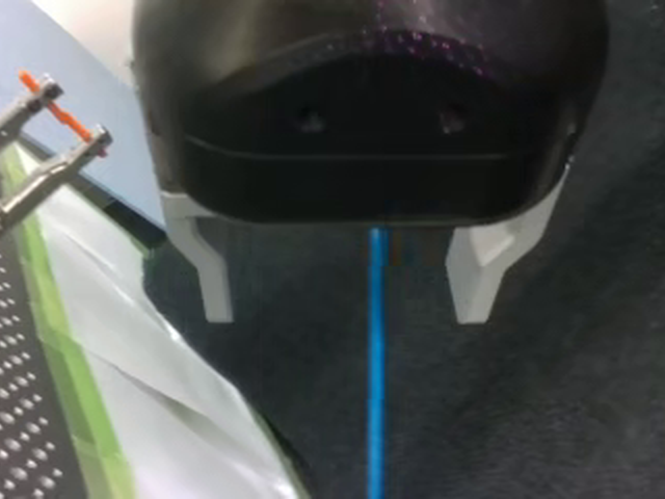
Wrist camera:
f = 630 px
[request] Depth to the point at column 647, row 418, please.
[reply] Around 58 centimetres
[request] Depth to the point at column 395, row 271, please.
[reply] Around 90 centimetres
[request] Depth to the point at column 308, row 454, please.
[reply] Around 86 centimetres
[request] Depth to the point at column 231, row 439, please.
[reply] Around 68 centimetres
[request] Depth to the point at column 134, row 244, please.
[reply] Around 98 centimetres
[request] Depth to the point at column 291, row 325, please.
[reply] Around 90 centimetres
